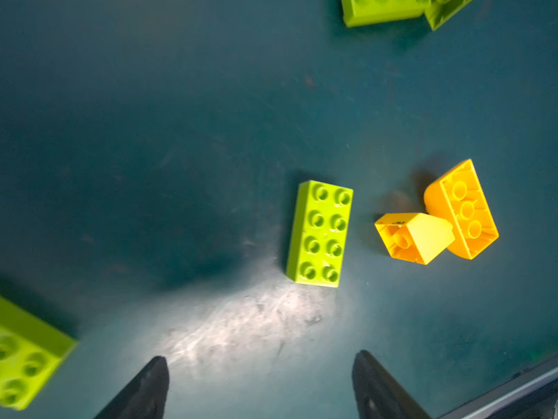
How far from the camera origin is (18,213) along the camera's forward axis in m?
0.120

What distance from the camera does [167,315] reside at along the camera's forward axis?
0.146 meters

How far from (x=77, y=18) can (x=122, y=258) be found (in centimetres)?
13.2

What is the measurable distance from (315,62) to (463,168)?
133 millimetres

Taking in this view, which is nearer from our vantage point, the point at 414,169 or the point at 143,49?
the point at 143,49

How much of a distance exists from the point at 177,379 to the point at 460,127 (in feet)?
0.940

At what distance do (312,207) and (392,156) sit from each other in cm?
8.6

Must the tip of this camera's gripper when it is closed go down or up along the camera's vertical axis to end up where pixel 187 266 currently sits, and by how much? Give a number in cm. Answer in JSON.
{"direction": "up", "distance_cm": 1.9}

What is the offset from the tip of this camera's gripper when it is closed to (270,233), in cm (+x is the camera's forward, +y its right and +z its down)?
(7.3, 0.2, -3.8)

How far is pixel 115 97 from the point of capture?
0.134 meters

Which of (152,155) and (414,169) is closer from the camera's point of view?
(152,155)

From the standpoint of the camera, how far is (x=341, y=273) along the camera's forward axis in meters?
0.184

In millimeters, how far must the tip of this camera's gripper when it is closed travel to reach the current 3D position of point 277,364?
94

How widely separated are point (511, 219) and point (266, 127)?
24.1cm

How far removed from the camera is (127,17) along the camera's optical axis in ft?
0.444

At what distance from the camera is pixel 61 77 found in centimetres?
12.5

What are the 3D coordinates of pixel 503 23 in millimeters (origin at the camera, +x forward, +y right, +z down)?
(224, 189, -148)

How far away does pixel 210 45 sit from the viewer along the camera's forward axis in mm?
150

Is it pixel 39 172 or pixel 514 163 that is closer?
pixel 39 172

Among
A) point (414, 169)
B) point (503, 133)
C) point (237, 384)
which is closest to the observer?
point (237, 384)

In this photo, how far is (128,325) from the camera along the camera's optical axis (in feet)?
0.455

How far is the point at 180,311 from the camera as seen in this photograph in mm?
148

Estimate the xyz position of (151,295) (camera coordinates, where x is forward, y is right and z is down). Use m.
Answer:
(0.142, -0.083, 0.052)

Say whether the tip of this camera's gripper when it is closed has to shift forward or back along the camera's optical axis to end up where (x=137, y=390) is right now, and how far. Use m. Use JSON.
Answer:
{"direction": "back", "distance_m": 0.026}

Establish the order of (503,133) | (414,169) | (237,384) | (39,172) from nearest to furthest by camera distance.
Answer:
1. (39,172)
2. (237,384)
3. (414,169)
4. (503,133)

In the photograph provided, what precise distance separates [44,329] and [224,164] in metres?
0.139

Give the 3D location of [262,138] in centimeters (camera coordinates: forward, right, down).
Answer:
(16.2, -1.2, -4.5)
